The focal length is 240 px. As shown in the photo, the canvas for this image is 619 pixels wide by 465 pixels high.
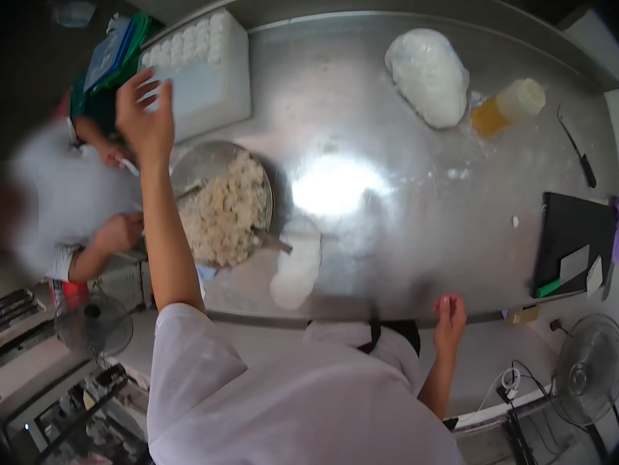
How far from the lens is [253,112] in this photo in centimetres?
53.7

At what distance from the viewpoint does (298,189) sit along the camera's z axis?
551mm

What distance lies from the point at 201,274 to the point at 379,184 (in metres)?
0.531

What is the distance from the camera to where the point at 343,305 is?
58.8cm

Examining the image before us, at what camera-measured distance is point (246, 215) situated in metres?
0.484

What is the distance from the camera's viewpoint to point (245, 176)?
479 mm

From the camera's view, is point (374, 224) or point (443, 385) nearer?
point (443, 385)

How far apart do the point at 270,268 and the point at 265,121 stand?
1.213 feet

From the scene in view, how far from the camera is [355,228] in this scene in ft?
1.777

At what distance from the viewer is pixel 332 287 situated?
1.897 ft

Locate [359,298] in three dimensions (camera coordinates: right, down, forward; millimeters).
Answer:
(127, 167, 580)

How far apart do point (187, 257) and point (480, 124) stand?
26.09 inches

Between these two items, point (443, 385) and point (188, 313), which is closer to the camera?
point (188, 313)

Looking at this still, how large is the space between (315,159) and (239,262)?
28.8 cm

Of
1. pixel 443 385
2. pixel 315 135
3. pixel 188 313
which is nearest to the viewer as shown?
pixel 188 313

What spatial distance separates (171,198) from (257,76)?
1.404 feet

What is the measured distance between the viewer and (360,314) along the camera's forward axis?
23.32 inches

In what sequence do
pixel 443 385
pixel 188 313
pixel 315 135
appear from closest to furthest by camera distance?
pixel 188 313 → pixel 443 385 → pixel 315 135

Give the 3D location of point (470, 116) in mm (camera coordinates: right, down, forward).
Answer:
(380, -283, 421)

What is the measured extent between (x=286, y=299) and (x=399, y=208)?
0.359 meters

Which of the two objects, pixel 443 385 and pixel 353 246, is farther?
pixel 353 246

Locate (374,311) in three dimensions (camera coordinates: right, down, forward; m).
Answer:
(0.171, 0.208, 0.592)

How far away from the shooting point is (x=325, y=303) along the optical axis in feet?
1.926
